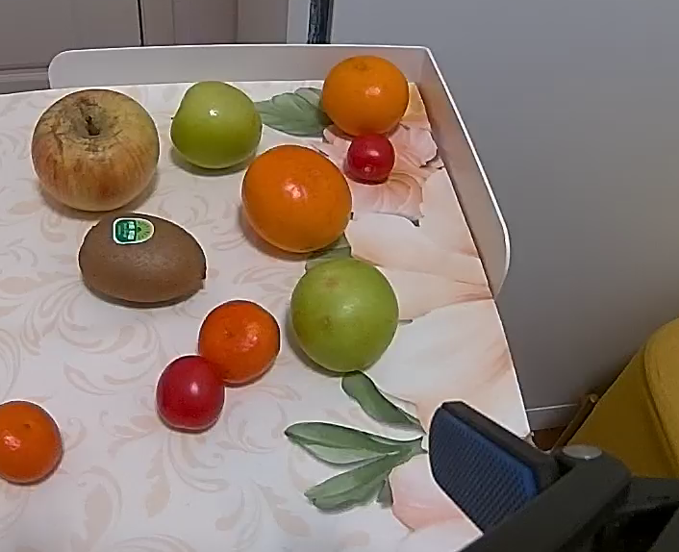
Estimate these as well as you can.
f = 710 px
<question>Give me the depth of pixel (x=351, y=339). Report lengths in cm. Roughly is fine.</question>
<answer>It's 33 centimetres away.</answer>
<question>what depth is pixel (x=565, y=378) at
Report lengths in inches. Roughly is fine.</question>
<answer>That's 43 inches.</answer>
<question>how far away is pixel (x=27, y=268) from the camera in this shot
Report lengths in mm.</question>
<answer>Approximately 369 millimetres.</answer>
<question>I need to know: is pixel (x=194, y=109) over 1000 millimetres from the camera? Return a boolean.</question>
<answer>False</answer>
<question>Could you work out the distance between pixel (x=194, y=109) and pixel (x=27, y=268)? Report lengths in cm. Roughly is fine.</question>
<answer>Just about 14 centimetres.</answer>
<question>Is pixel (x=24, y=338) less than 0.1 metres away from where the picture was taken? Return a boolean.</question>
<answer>False</answer>
